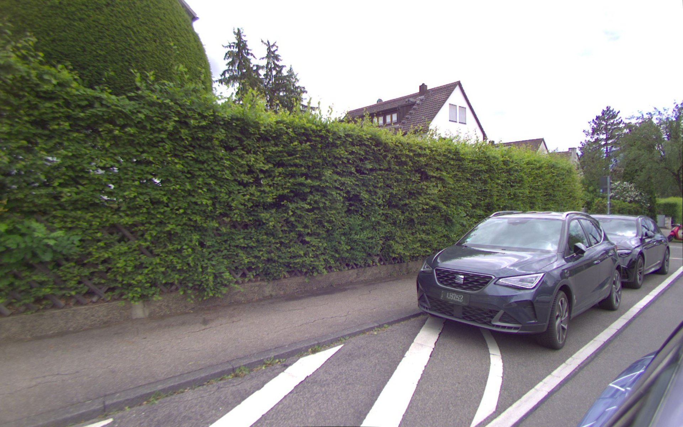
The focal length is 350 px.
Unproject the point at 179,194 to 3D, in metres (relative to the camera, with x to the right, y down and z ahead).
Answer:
(-2.04, -0.18, 4.55)

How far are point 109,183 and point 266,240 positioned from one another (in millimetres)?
2239

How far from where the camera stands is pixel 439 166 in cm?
823

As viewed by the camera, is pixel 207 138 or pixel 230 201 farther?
pixel 230 201

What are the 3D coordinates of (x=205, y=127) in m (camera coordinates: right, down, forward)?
(-1.72, -1.04, 4.63)

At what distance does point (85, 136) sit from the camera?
3953 millimetres

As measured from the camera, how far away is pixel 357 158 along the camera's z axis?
21.9ft

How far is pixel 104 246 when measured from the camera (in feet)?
13.6

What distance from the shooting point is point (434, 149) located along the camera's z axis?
7.71m

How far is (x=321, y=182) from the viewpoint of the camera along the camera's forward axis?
597cm

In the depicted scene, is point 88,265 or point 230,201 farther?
point 230,201

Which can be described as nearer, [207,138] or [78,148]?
[78,148]

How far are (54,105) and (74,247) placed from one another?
1443 mm

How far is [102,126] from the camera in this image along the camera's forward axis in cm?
391

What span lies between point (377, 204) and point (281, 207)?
2.22m

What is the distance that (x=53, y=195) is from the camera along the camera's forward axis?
3743 millimetres

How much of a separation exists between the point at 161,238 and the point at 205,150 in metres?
1.22

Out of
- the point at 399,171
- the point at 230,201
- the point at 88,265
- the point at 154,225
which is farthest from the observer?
the point at 399,171

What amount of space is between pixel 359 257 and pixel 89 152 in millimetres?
4592

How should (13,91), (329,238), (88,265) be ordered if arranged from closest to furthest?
(13,91)
(88,265)
(329,238)

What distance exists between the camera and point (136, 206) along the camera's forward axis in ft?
14.0

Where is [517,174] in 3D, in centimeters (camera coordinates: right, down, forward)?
(545, -101, 1068)

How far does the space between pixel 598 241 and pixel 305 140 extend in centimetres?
473
